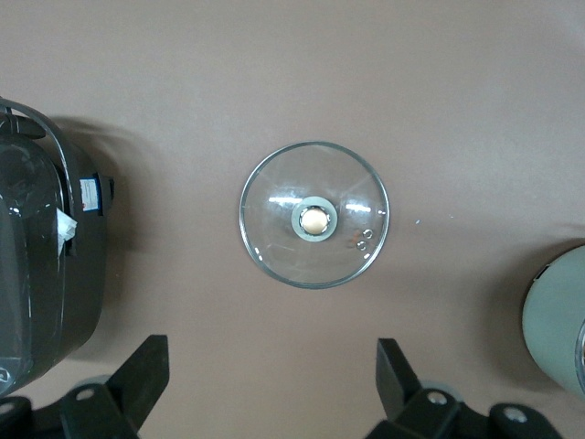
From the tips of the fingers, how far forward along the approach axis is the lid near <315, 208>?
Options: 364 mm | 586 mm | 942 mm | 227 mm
364 mm
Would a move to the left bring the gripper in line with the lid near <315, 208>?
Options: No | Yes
No
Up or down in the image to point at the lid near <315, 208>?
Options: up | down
up
